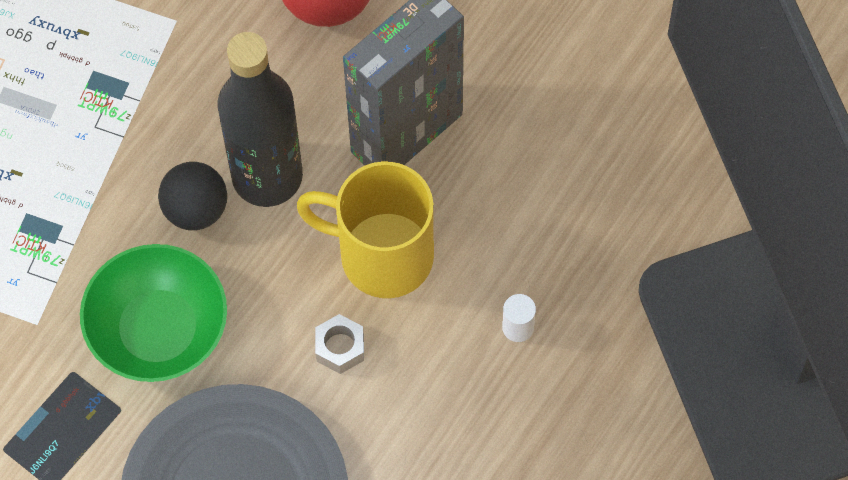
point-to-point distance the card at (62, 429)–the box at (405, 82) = 1.3 ft
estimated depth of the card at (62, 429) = 6.7 ft
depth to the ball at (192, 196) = 6.7 ft
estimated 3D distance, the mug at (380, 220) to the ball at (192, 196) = 0.5 ft
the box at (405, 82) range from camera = 6.5 ft
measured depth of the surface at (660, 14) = 7.1 ft
